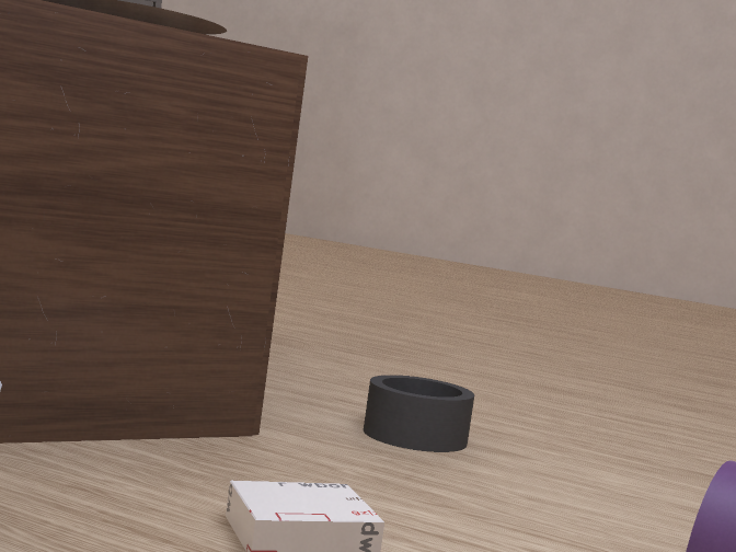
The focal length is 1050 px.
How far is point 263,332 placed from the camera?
89.8 centimetres

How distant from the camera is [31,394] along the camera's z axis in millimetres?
794

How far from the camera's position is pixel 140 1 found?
262.2 centimetres

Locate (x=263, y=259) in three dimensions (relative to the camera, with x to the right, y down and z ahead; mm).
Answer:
(-89, -14, 887)

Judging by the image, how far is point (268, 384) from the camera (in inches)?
44.41

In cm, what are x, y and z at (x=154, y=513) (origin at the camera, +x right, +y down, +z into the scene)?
(-13.9, 15.5, 68.3)

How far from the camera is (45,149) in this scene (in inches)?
30.39

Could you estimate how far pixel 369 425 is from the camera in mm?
964

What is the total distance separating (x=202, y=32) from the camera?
2.965ft

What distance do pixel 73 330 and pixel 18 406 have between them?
70 mm

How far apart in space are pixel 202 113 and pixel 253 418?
0.265m

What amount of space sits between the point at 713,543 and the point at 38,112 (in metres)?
0.553

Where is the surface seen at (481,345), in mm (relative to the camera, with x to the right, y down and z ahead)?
(177, 109, 1638)

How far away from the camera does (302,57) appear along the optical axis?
88.2 centimetres

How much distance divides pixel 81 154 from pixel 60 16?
0.101 metres

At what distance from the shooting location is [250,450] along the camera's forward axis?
0.862 m
